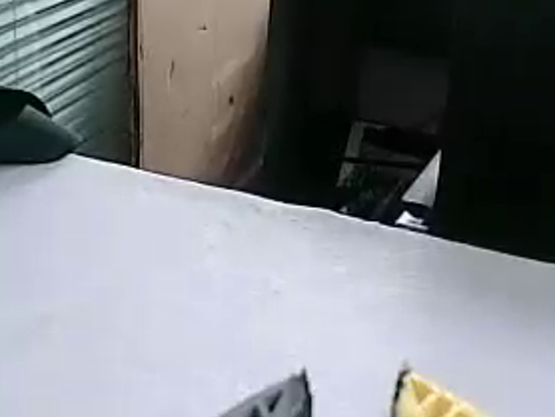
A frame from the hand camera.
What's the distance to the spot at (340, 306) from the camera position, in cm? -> 43.2 cm
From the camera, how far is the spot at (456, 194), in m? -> 0.641 m
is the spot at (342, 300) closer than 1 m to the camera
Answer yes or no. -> yes
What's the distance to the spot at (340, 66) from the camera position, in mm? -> 1896 mm
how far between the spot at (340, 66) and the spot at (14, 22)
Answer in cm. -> 105.3 cm
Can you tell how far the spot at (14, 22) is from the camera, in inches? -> 36.4 in
